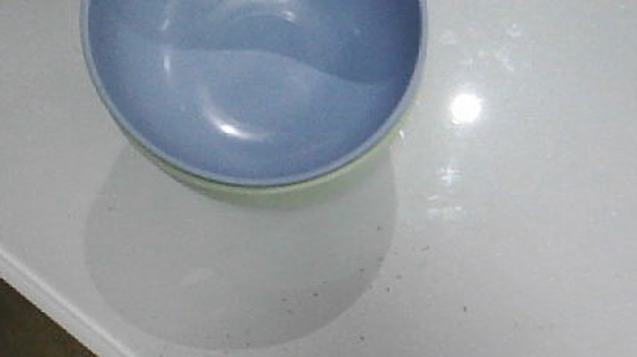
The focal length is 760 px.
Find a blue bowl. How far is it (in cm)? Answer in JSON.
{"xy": [252, 13], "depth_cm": 35.3}
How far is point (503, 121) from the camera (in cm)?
37.1
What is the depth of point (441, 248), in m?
0.34
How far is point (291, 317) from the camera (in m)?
0.33
